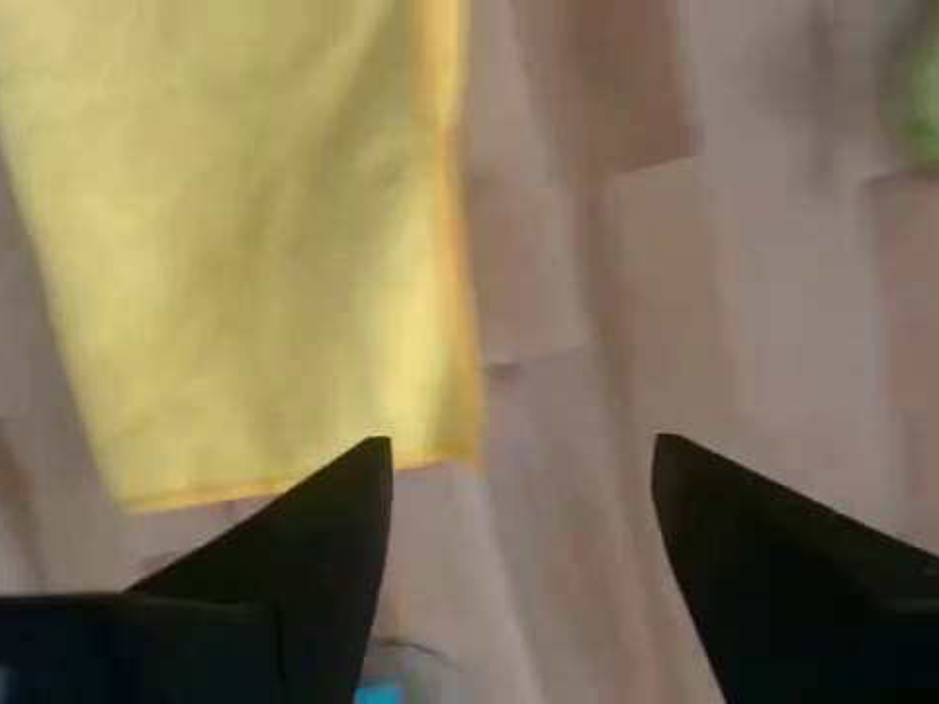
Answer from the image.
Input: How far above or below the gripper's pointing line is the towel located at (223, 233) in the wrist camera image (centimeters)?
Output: Up: 2.0 cm.
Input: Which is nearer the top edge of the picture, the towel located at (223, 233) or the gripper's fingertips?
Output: The towel located at (223, 233).
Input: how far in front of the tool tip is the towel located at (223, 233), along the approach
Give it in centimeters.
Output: Roughly 10.6 cm.
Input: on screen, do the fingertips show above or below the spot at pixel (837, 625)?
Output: Above.
